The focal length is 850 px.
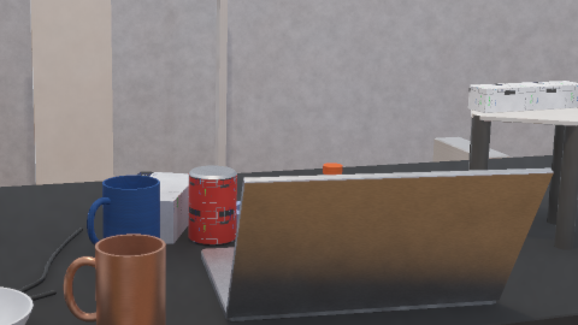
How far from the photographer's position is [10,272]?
3.798 feet

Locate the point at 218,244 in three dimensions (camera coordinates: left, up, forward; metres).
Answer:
(0.107, -0.125, 1.289)

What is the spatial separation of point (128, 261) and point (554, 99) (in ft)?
2.582

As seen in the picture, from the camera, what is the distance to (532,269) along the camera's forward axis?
1.237m

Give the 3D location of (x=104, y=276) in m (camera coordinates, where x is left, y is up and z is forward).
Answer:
(0.200, -0.123, 0.916)

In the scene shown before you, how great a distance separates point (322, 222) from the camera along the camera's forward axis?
941 mm

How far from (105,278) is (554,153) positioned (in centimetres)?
83.6

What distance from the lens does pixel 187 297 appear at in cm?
109.1

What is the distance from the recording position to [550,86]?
4.483ft

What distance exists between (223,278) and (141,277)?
0.750 feet

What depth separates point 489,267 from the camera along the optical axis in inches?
41.42

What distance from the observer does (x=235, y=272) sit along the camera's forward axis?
96.8cm

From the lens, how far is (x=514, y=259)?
41.37 inches

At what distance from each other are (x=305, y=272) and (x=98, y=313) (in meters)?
0.239

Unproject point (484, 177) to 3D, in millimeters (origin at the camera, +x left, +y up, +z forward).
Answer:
(-215, -16, 945)

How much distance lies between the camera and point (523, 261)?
126.6cm
